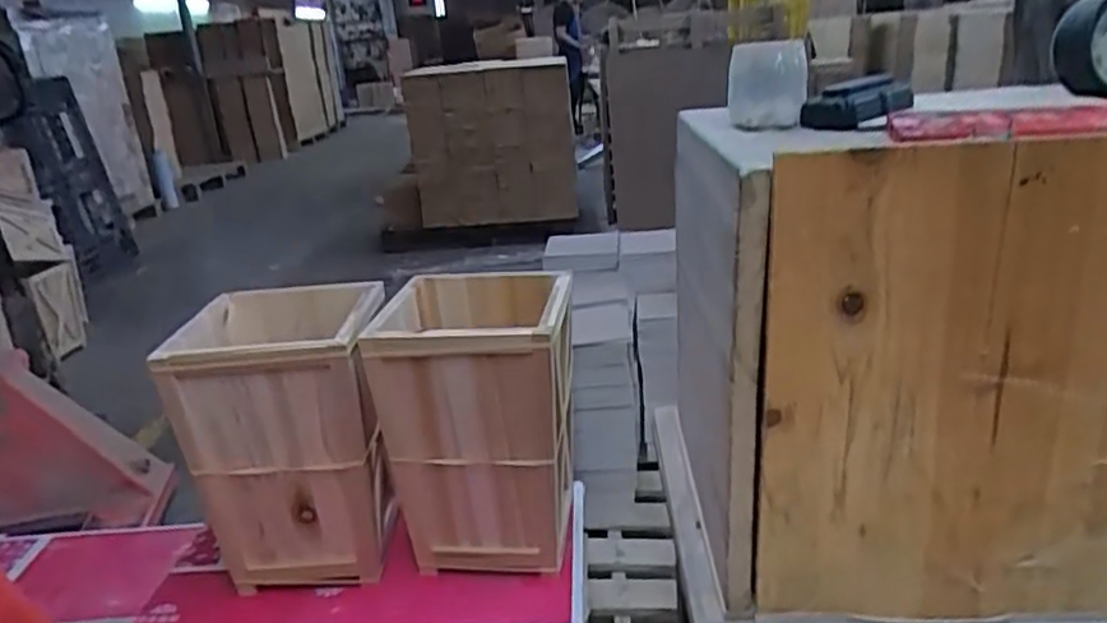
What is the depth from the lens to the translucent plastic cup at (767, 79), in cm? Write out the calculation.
Edge pixels: (767, 41), (767, 129)
True size parallel to the image plane: about 7.4 cm
Size in pixels = 129 - 41 = 88 px
Focal length: about 760 px
Depth = focal length * true size / size in pixels = 760 * 7.4 / 88 = 63.9 cm
